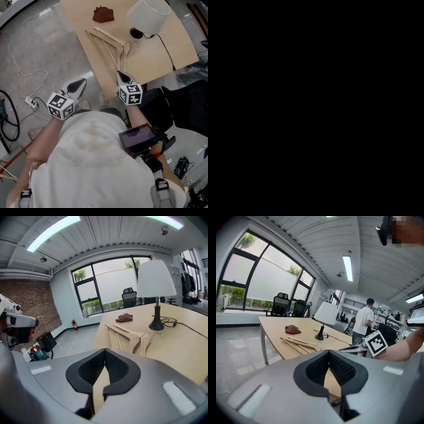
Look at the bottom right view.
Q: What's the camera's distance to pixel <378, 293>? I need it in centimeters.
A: Around 219.7 centimeters.
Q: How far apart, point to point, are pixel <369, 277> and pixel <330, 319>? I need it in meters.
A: Around 2.731 meters.
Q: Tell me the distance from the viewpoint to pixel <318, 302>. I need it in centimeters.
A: Around 293.8 centimeters.
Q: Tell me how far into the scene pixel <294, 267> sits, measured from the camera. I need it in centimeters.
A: Around 195.5 centimeters.
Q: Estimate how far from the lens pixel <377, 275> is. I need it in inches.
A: Around 51.0 inches.
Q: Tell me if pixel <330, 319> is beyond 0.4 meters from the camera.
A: Yes.
